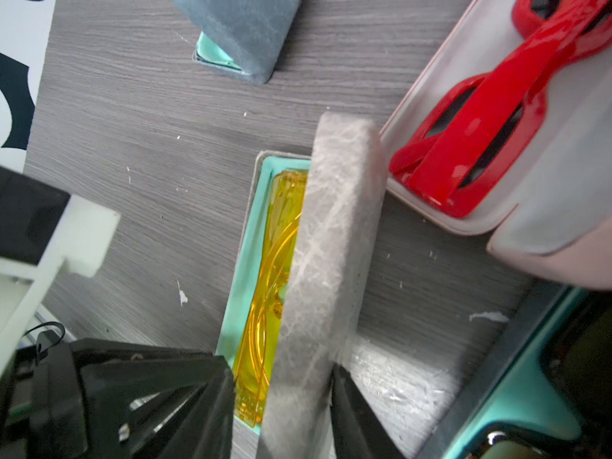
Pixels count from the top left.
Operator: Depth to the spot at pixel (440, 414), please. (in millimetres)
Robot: 139 millimetres
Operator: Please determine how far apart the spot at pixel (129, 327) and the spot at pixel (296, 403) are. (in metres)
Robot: 0.222 metres
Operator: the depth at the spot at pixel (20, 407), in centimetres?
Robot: 9.3 centimetres
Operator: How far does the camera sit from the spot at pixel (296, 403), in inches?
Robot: 3.2 inches
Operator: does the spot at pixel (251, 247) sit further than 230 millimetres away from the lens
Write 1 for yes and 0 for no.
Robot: 0
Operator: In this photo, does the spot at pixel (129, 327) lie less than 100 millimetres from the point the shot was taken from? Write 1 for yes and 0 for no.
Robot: 0
